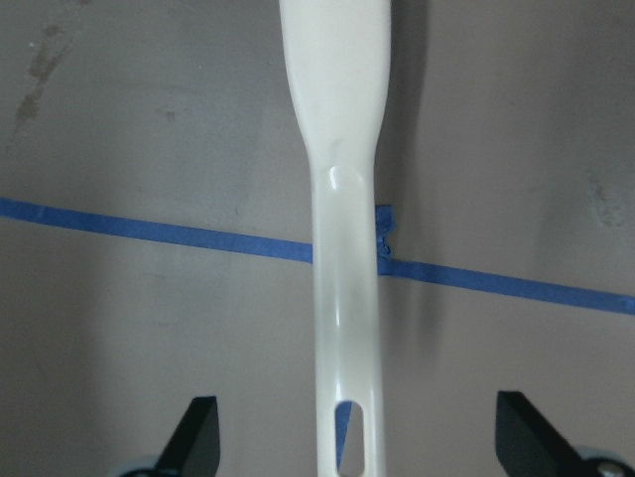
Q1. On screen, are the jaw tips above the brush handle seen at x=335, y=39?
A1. no

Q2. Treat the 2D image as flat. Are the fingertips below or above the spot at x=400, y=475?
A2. above

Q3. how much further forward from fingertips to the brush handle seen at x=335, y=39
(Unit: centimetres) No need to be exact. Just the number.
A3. 4

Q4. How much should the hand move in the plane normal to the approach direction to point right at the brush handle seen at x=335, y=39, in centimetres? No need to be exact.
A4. left by 1 / up by 13

